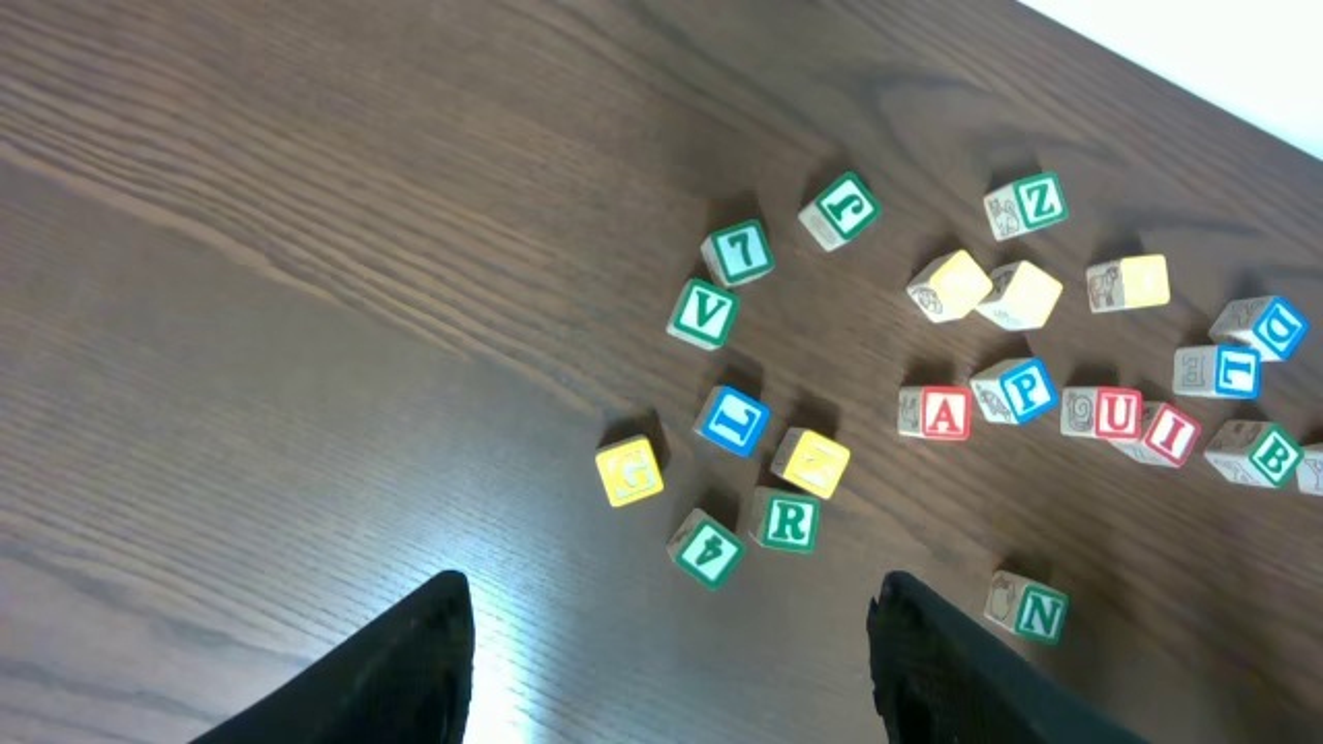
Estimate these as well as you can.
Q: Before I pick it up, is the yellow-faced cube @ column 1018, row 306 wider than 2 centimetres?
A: Yes.
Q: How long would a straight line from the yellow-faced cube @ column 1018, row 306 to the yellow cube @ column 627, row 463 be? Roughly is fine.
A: I get 24 centimetres.
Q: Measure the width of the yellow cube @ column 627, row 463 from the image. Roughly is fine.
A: Something like 3 centimetres.
